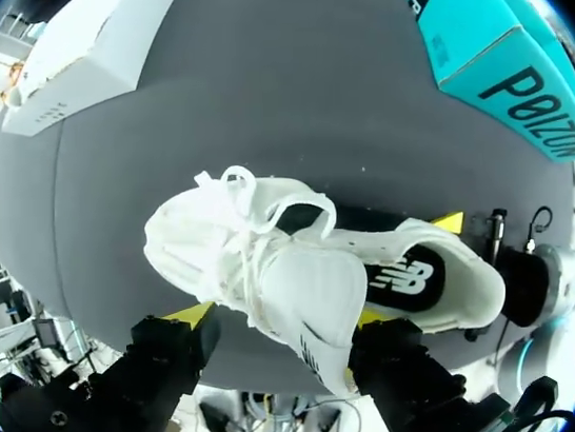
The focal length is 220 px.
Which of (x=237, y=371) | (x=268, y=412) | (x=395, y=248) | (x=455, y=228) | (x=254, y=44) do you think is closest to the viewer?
(x=395, y=248)

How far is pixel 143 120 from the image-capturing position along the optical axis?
203 millimetres

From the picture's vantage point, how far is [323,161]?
0.203 meters

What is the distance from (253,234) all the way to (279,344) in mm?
154

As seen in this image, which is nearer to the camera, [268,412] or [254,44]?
[254,44]

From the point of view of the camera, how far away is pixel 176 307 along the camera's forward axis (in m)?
0.216

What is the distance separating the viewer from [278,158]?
0.667ft

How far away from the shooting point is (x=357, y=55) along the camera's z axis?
0.634 ft

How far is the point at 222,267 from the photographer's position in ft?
0.431

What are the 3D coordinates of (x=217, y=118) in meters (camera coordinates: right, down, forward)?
(-0.070, -0.099, 0.202)

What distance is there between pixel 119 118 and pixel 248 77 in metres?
0.172

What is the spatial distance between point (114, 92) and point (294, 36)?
0.236 metres

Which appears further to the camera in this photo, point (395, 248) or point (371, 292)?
point (371, 292)

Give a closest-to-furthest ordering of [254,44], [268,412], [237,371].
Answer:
[254,44] < [237,371] < [268,412]

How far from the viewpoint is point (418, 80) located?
19.3 centimetres

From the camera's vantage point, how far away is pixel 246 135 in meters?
0.202

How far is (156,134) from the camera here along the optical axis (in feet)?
0.668

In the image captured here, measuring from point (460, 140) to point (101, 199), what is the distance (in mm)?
450

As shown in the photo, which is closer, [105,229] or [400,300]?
[400,300]

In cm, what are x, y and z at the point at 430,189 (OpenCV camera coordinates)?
(15.3, -3.0, 20.2)

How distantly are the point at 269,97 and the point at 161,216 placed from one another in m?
0.150

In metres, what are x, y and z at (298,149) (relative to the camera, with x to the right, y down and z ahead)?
(0.011, -0.063, 0.202)

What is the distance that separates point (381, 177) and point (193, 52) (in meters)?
0.259
